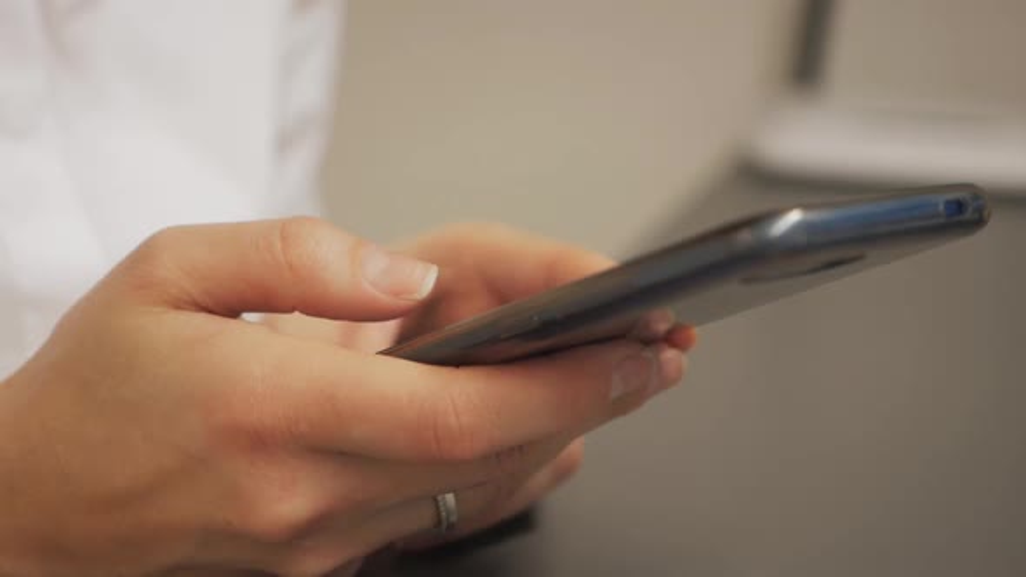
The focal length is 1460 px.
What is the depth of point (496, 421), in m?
0.32
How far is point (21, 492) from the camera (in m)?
0.35
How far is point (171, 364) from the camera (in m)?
0.33
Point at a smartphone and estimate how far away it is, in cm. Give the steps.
Location: (712, 273)
Edges: (383, 351), (983, 200)
Span in the image = sqrt((983 - 383)^2 + (351 - 200)^2) = 619 px
Real span ≈ 11.5 cm
Depth = focal length * real span / span in the image = 1460 * 11.5 / 619 = 27.1 cm
